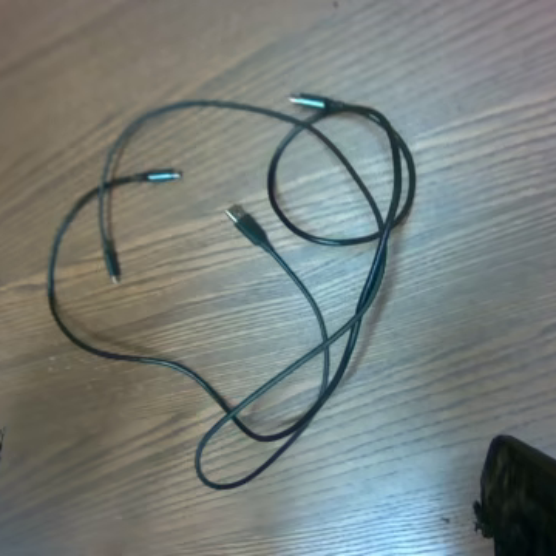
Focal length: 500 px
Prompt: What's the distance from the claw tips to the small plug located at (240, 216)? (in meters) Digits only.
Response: 0.339

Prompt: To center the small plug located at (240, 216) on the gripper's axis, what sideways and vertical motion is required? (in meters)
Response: left by 0.003; down by 0.060

